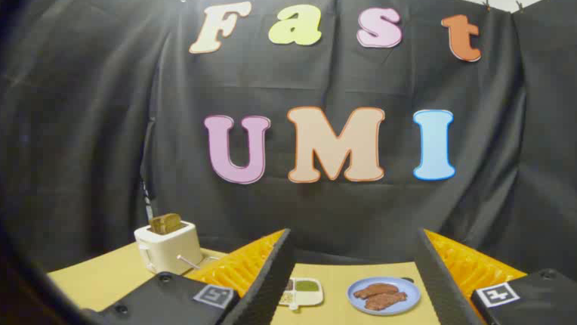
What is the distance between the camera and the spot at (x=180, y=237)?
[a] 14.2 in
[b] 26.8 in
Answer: b
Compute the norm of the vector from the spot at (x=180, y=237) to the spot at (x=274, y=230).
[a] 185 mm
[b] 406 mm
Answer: b
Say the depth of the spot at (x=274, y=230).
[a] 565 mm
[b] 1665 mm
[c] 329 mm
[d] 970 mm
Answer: d
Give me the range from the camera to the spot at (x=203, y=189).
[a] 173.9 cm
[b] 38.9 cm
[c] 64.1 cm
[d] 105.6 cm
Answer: d
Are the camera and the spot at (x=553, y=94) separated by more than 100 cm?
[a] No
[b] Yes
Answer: a
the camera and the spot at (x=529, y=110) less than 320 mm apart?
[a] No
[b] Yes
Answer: a
